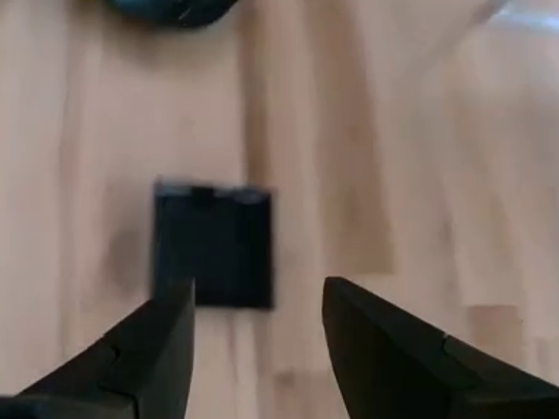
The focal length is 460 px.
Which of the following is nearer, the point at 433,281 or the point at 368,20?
the point at 433,281

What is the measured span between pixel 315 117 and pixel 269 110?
29 mm

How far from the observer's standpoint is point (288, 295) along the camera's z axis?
0.249 m

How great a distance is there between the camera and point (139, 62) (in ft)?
0.842

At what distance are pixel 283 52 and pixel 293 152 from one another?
0.068m

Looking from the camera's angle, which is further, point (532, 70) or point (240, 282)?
point (532, 70)

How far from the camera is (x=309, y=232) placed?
0.264 m

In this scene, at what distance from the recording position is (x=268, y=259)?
0.239 metres

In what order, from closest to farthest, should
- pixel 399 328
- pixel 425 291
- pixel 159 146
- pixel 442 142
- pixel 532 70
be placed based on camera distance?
pixel 399 328 → pixel 159 146 → pixel 425 291 → pixel 442 142 → pixel 532 70

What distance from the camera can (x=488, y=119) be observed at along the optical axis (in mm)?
336

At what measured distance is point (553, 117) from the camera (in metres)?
0.359

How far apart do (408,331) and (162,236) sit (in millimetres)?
163

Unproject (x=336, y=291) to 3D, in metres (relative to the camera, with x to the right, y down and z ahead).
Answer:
(0.012, 0.017, 0.098)

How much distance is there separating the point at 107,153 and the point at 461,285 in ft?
0.713

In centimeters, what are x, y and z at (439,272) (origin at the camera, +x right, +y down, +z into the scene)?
(9.3, 3.7, 28.7)

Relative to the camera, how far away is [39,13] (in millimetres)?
243

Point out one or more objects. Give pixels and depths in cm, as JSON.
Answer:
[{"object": "square plate", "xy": [213, 243], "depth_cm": 23.2}]

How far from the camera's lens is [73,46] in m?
0.245
